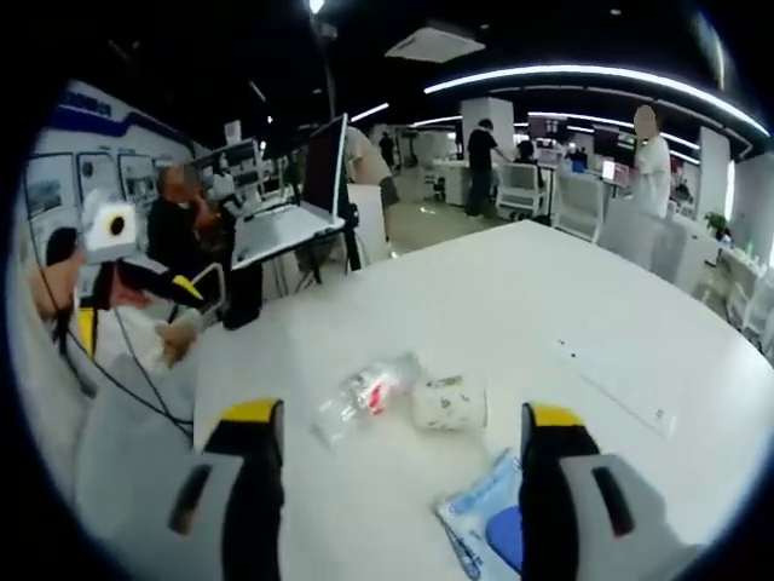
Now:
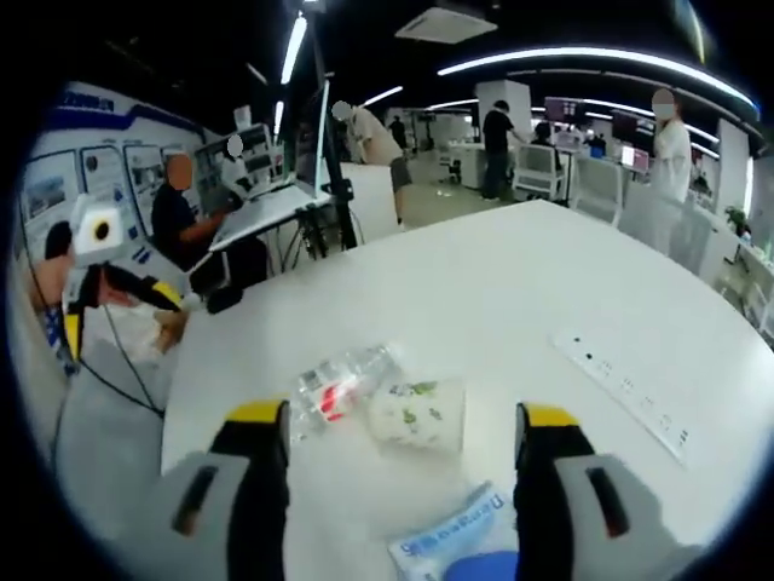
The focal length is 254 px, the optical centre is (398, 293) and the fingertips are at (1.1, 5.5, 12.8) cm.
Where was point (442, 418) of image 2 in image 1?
[470, 401]
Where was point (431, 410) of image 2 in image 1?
[461, 396]
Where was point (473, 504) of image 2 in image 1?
[498, 466]
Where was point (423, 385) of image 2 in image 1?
[451, 379]
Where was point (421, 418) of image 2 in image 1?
[454, 402]
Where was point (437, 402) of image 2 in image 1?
[465, 389]
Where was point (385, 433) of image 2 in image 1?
[424, 419]
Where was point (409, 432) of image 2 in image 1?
[445, 415]
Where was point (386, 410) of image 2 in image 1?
[426, 400]
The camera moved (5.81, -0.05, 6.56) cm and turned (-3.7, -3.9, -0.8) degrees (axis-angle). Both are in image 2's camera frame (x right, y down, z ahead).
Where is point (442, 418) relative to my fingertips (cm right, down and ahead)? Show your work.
Match in image 1: (470, 401)
Lens distortion: too large to triangulate
Estimated depth ≈ 18.2 cm
Right of the camera ≈ 3.5 cm
Down from the camera ≈ 9.9 cm
Offset = (right, down, depth) − fingertips = (3.5, 9.9, 18.2) − (1.1, 5.5, 12.8) = (2.4, 4.4, 5.4) cm
Would the fingertips close on that exact spot? no
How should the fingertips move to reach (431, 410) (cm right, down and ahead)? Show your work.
Match in image 1: (461, 396)
Lens distortion: too large to triangulate
Estimated depth ≈ 18.8 cm
Right of the camera ≈ 2.6 cm
Down from the camera ≈ 9.4 cm
Offset = (right, down, depth) − fingertips = (2.6, 9.4, 18.8) − (1.1, 5.5, 12.8) = (1.5, 3.9, 6.0) cm
Would the fingertips close on that exact spot? no
